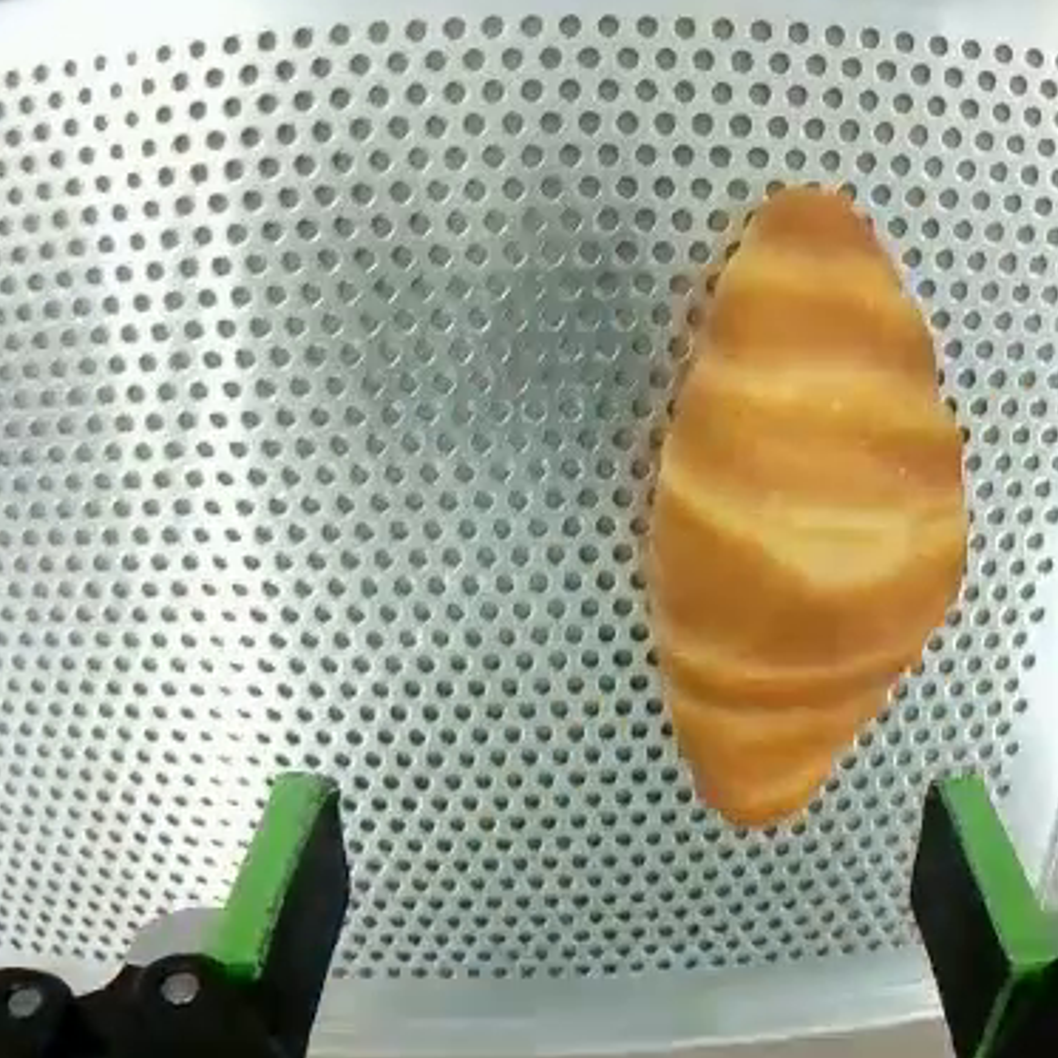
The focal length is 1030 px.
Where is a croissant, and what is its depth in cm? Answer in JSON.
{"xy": [804, 506], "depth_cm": 19.1}
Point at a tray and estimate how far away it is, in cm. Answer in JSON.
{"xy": [148, 375], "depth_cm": 21.8}
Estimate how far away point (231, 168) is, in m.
0.206
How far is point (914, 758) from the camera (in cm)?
26.8
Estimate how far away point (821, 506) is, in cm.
19.0
